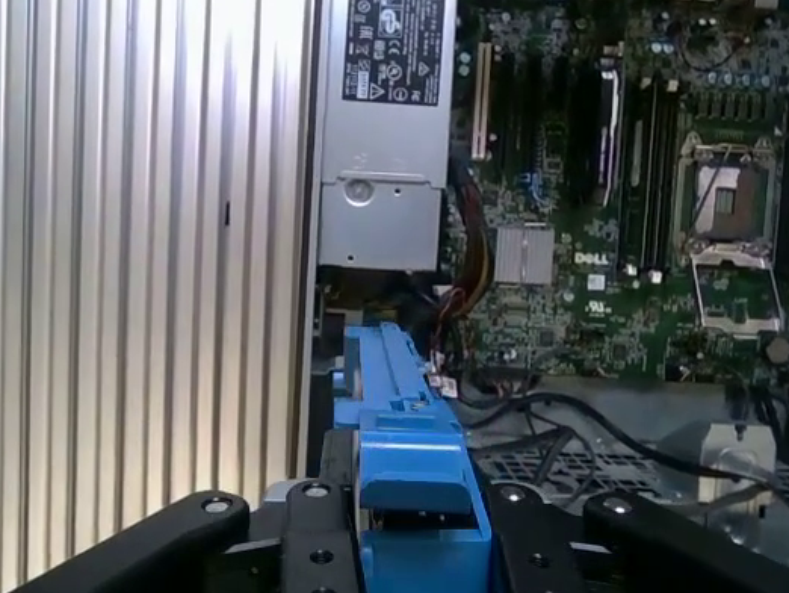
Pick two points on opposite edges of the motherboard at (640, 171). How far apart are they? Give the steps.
Real size ≈ 29.4 cm
Edge pixels: (640, 3), (640, 380)
Size in the image = 380 − 3 = 377 px
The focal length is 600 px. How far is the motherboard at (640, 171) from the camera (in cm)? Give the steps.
Depth = focal length × real size ÷ size in the image = 600 × 29.4 ÷ 377 = 46.8 cm
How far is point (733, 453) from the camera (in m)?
0.388
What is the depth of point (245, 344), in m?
0.503
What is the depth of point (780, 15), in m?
0.459
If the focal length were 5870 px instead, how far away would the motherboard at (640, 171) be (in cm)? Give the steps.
Depth = focal length × real size ÷ size in the image = 5870 × 29.4 ÷ 377 = 457.8 cm
